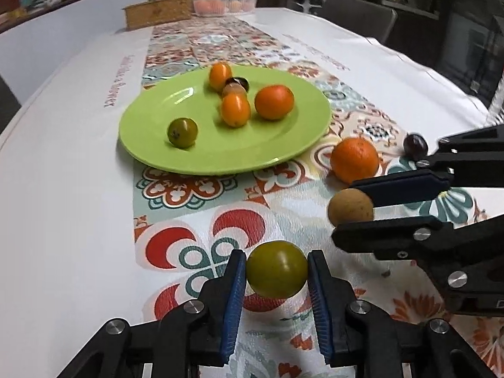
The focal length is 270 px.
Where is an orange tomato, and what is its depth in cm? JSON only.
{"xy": [273, 102], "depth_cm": 24.5}
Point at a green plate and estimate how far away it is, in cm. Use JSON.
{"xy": [223, 150], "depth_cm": 22.7}
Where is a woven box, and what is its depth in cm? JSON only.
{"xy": [167, 10], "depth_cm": 74.8}
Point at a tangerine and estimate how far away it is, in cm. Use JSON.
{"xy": [355, 158], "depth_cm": 19.2}
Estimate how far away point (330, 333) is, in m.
0.073
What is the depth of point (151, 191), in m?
0.197
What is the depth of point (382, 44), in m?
0.625
